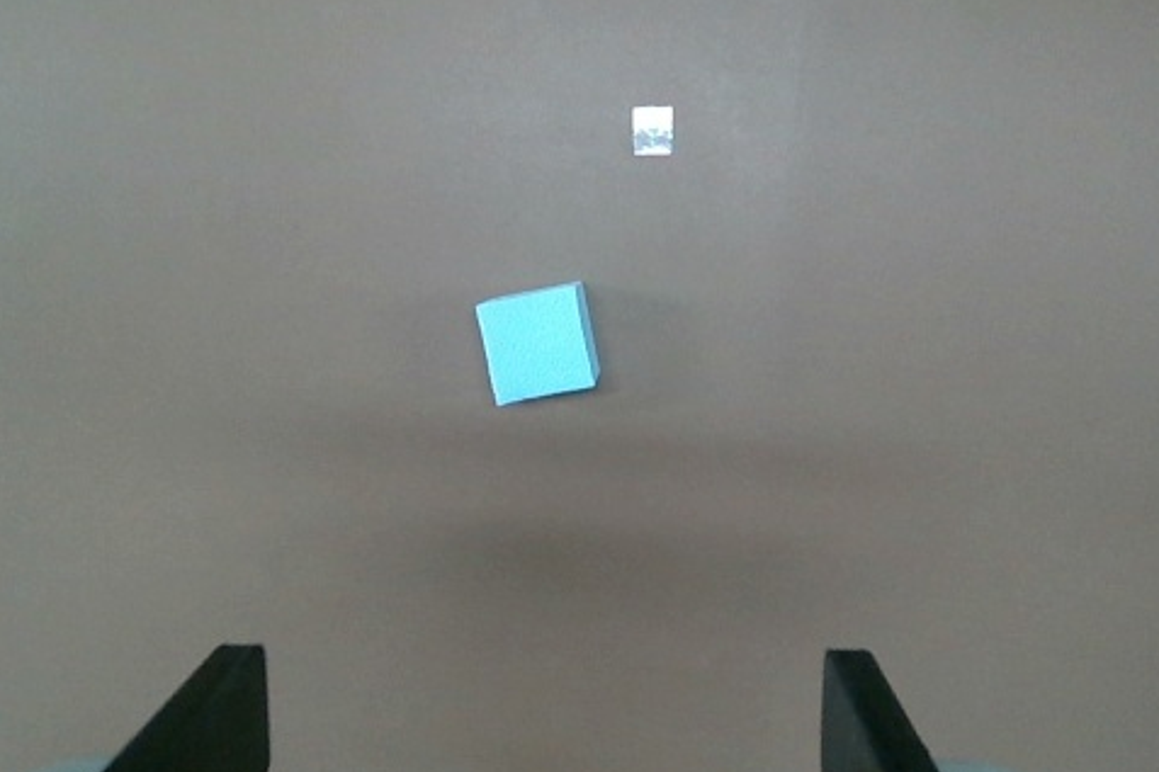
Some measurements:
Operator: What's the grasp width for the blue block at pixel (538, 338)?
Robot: approx. 62mm
